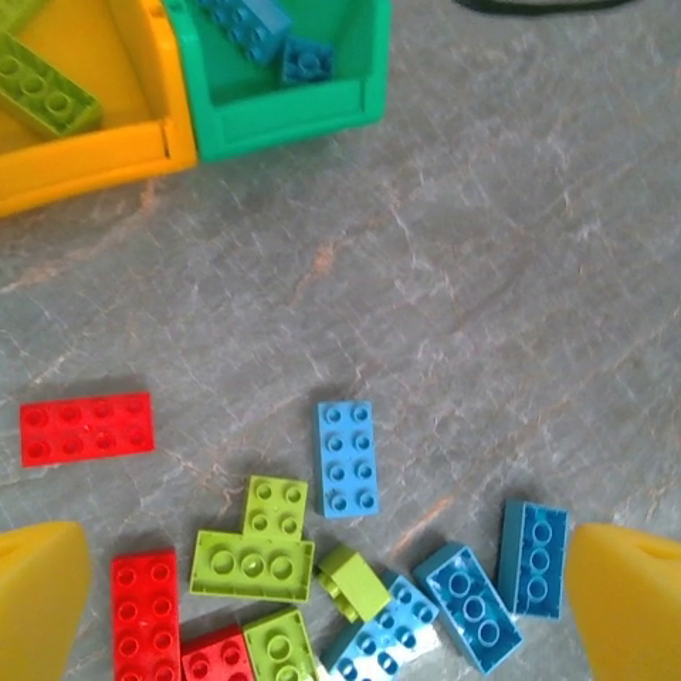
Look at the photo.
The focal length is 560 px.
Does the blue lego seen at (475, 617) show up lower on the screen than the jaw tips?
Yes.
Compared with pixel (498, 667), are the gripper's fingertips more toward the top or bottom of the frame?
The gripper's fingertips are nearer the top of the frame than pixel (498, 667).
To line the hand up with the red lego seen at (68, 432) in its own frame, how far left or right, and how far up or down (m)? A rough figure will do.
To center the red lego seen at (68, 432) on the tool axis, the gripper moves 0.13 m to the left and 0.09 m down.
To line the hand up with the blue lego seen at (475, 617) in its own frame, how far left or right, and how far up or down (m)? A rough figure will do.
It's 0.09 m to the right and 0.21 m down in the gripper's frame.
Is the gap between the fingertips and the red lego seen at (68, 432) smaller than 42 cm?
Yes.
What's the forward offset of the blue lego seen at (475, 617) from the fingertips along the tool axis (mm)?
About 146 mm along the axis.
